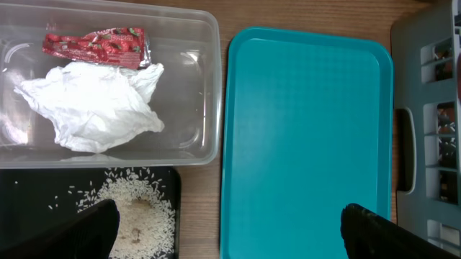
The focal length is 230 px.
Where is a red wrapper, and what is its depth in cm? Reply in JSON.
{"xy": [97, 45], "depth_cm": 31.7}
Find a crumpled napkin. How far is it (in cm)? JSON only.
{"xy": [94, 108], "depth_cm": 32.6}
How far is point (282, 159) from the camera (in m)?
0.399
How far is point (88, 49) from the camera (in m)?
0.314
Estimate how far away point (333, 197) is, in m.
0.412
